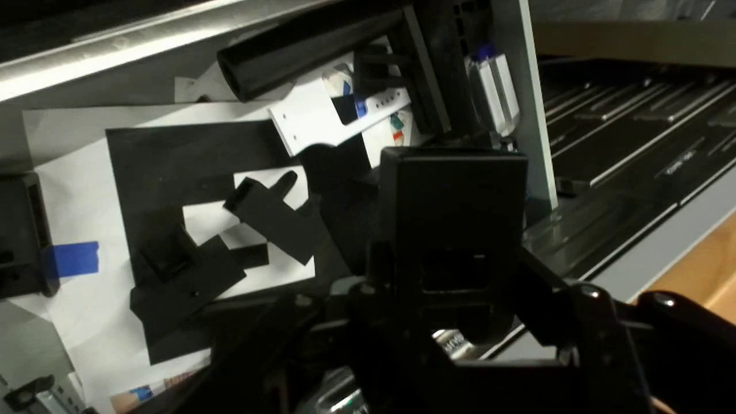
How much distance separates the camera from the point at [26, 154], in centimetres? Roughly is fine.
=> 28
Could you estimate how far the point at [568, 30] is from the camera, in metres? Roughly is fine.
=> 0.70
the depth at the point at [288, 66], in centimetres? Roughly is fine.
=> 32
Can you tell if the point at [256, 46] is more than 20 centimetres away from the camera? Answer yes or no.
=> yes
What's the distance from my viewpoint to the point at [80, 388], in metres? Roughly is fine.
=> 0.31
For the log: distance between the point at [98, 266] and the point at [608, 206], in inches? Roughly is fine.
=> 18
